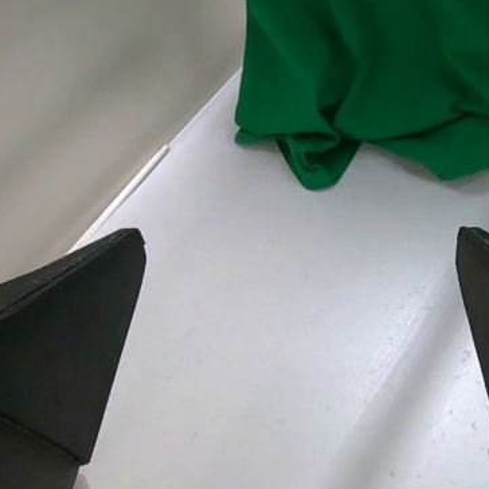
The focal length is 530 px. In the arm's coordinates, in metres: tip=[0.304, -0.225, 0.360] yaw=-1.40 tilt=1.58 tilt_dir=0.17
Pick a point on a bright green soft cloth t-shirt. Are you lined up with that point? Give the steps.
Bright green soft cloth t-shirt: pixel (445, 0)
Going straight down, the gripper lands at: (418, 473)
Error right in the image ≈ 0.085 m
Error up in the image ≈ 0.336 m
Image right, in the arm's axes = (cos(yaw), sin(yaw)) = (cos(-1.40), sin(-1.40)) = (0.170, -0.985)
Image up, in the arm's axes = (-sin(yaw), cos(yaw)) = (0.985, 0.170)
Move = error right · image right + error up · image up = 0.085 · (0.170, -0.985) + 0.336 · (0.985, 0.170) = (0.345, -0.027) m
Target = tip + move = (0.304, -0.225) + (0.345, -0.027) = (0.649, -0.252) m
Distance to move = √(0.345² + (-0.027)²) = 0.346 m
Lined up (within 0.02 m)? 0.346 ≥ 0.02, so no
